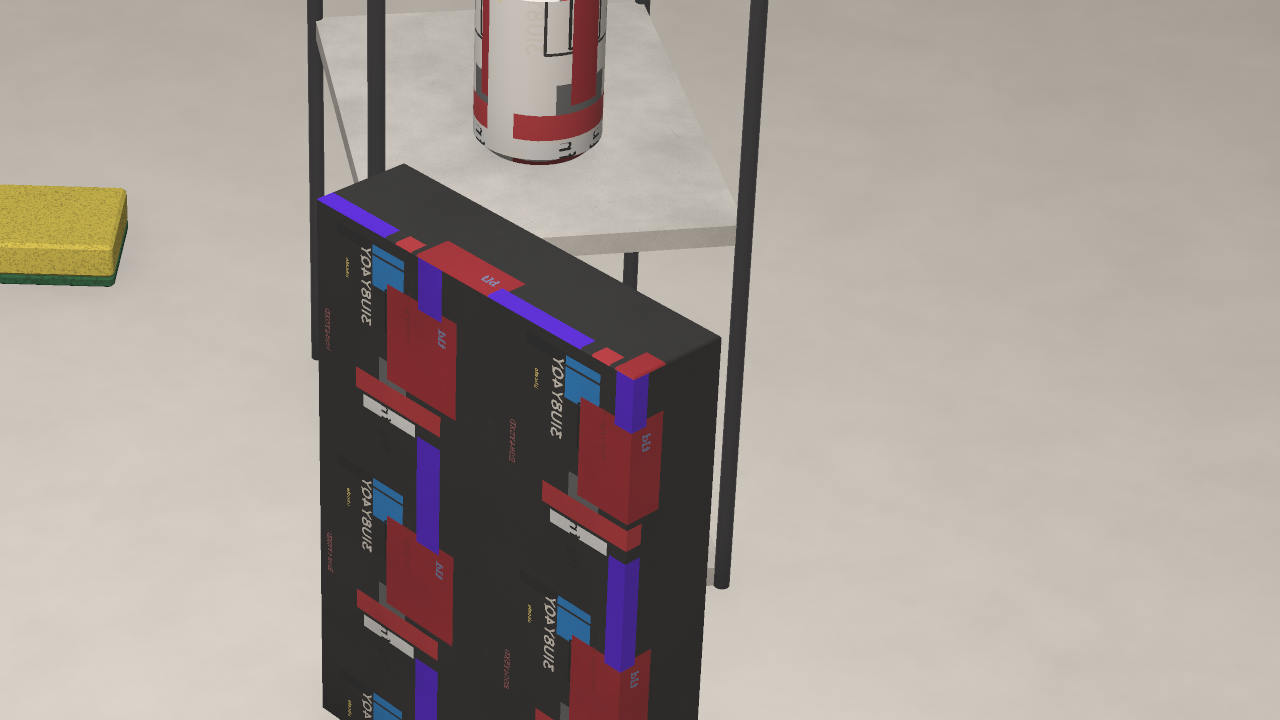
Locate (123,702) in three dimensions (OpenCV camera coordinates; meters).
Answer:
(-0.246, 0.163, 1.599)

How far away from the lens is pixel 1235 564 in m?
1.735

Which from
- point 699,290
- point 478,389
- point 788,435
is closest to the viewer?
point 478,389

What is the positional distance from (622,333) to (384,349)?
0.137 m

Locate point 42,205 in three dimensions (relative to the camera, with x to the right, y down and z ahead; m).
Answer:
(-0.347, -0.090, 1.951)

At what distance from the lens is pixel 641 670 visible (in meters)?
1.427

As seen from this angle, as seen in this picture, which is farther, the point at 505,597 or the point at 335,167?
the point at 335,167

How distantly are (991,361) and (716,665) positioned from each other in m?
0.335

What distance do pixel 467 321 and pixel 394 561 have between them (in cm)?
15.4

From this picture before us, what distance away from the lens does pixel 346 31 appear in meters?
1.751

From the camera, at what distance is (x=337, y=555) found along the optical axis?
1544 mm

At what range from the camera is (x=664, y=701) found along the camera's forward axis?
144.9cm

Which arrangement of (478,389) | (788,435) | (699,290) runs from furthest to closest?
1. (699,290)
2. (788,435)
3. (478,389)

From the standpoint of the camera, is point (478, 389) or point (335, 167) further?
point (335, 167)

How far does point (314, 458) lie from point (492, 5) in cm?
30.9

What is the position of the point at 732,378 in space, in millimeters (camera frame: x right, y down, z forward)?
(45, 9, 1632)

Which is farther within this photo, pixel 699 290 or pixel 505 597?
pixel 699 290

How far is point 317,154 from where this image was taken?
1801 millimetres

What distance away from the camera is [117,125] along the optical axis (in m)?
2.096

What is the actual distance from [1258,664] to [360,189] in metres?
0.522

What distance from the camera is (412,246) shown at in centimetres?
142.3

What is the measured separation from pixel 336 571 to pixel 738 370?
0.224m

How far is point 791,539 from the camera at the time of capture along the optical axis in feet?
5.702
